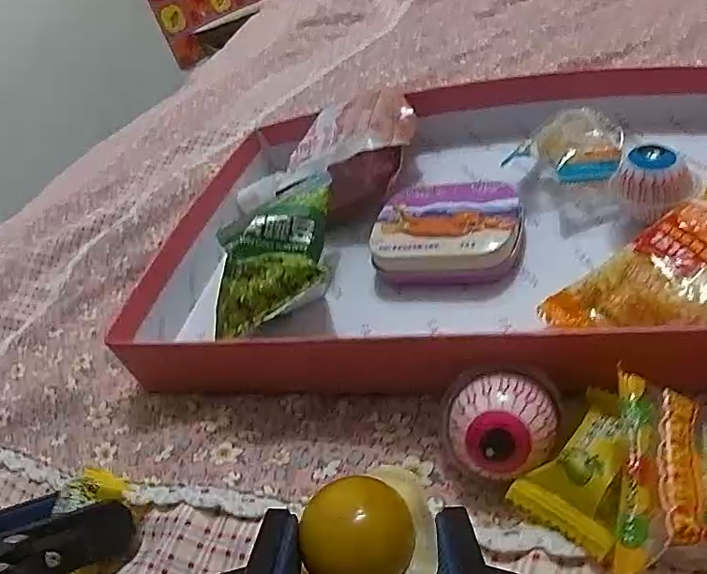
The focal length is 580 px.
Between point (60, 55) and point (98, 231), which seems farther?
point (60, 55)

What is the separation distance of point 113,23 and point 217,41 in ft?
1.398

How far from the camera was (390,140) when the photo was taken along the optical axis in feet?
0.848

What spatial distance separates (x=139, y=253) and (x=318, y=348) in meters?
0.192

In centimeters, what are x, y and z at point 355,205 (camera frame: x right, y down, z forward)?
(0.1, -3.6, 25.4)

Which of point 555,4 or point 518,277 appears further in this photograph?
point 555,4

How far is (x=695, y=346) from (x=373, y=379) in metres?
0.099

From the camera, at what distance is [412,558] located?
0.109 m

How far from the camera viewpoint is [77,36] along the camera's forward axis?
154.1 centimetres

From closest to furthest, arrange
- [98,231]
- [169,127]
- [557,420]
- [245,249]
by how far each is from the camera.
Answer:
[557,420]
[245,249]
[98,231]
[169,127]

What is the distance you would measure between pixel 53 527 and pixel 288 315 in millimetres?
126

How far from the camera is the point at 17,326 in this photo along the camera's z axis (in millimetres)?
320

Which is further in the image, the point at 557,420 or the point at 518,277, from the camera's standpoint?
the point at 518,277

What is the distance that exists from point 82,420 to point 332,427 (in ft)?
0.404

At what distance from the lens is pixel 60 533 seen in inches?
5.82

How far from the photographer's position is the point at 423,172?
288 millimetres

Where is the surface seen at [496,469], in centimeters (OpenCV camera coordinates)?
(3.8, 4.8, 14.6)

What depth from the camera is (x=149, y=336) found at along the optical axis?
24.4cm

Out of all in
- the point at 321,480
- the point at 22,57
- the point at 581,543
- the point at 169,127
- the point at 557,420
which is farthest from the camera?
the point at 22,57

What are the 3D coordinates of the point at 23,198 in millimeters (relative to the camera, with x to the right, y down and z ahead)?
(-933, -283, 1448)

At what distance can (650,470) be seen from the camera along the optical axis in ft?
0.359

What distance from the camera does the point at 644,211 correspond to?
18.8cm

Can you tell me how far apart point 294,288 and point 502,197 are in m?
0.088
